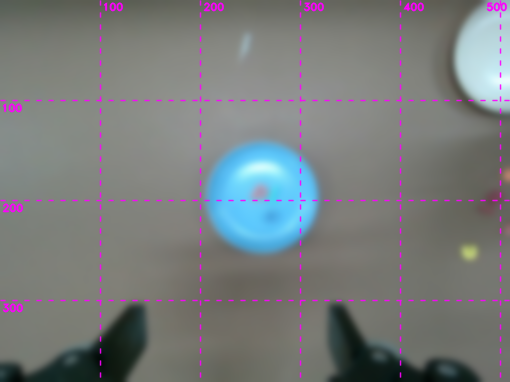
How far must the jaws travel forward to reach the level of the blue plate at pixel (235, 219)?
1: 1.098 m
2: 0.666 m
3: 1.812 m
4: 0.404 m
4
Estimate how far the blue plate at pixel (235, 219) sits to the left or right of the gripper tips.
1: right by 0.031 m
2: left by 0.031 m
2
